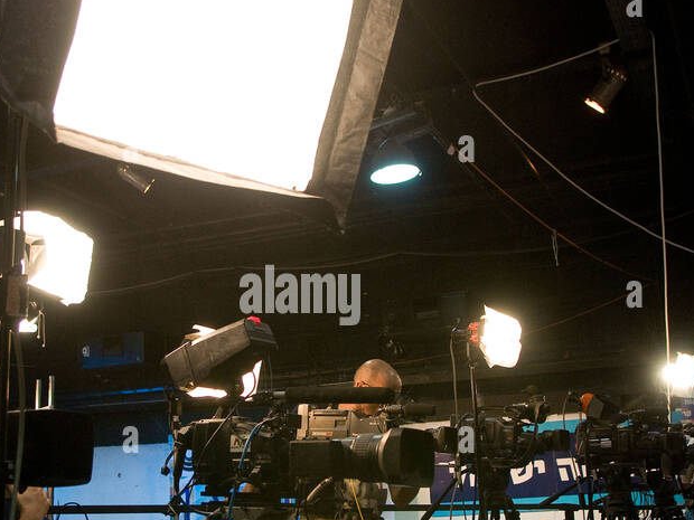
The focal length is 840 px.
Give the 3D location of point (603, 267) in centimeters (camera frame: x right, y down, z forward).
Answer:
(216, 8, 727)

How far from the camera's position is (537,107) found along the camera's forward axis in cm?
551

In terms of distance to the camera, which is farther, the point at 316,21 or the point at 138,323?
the point at 138,323

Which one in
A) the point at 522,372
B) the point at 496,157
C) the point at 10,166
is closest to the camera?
the point at 10,166

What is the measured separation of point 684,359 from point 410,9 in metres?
3.28

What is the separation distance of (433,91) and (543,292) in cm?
305

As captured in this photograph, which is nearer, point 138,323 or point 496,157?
point 496,157

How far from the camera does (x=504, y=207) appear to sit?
22.1 feet

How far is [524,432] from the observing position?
12.5ft

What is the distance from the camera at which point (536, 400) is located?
151 inches

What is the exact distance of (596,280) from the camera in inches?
289

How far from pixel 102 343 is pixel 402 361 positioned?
3231mm

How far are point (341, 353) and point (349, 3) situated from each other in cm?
686

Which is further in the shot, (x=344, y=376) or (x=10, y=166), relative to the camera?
(x=344, y=376)

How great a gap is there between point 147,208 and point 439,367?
3.05 meters

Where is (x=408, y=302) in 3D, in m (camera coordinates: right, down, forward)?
(0.54, 0.39, 7.58)

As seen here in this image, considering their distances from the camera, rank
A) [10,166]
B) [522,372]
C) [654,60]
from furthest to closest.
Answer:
[522,372] → [654,60] → [10,166]

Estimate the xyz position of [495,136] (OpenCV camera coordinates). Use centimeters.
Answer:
(98, -80, 575)

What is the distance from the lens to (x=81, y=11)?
1.05 m

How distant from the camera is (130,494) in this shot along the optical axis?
9.19 meters

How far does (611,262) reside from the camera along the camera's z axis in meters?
7.13

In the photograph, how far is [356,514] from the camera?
351 centimetres

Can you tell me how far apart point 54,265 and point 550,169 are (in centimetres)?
425
